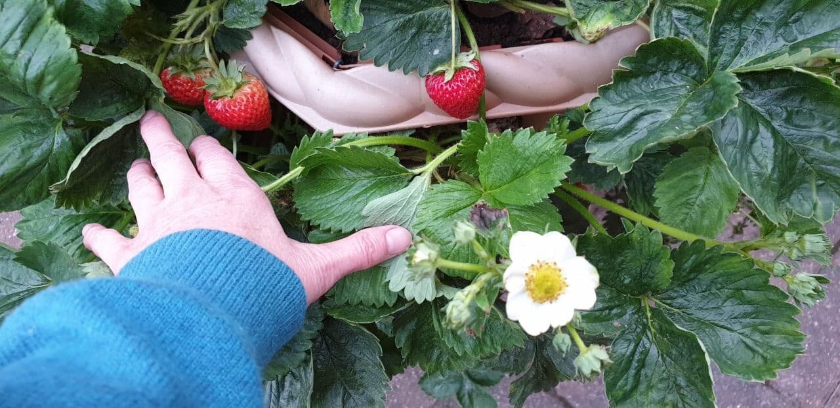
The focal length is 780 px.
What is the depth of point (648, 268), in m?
0.47
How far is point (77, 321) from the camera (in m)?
0.33
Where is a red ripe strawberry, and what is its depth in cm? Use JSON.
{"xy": [237, 99], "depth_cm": 49.5}
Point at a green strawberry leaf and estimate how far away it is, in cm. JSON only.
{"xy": [656, 102], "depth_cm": 43.9}
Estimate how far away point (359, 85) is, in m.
0.49
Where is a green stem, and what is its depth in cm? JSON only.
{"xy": [642, 218], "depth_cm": 50.2}
